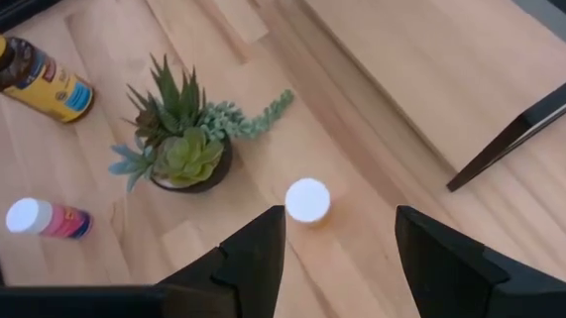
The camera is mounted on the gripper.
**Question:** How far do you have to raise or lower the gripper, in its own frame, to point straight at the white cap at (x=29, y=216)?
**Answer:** down by 0.119 metres

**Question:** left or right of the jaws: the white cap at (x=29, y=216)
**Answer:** left

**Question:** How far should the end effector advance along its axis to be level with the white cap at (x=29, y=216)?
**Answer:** ~0.205 metres

